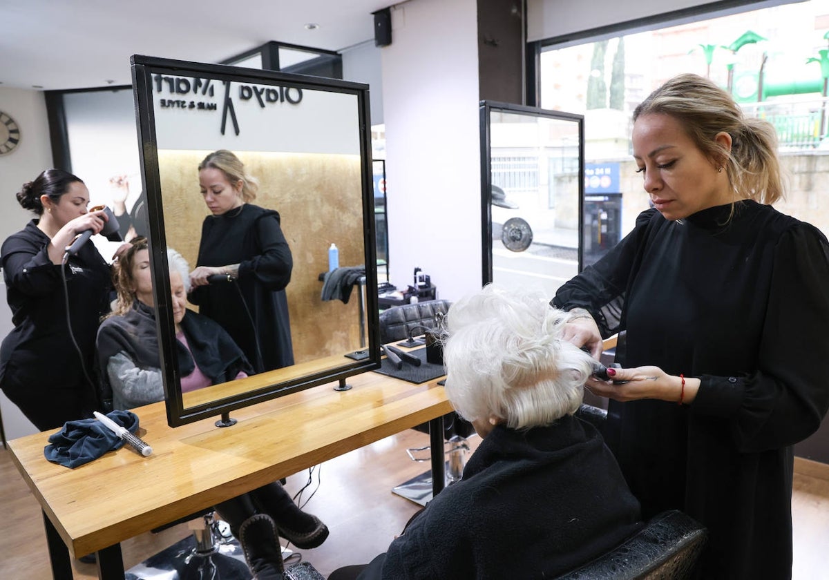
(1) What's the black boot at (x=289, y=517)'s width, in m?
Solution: 0.10
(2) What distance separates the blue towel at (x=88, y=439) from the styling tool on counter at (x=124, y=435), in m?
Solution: 0.08
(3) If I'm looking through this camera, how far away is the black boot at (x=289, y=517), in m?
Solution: 2.37
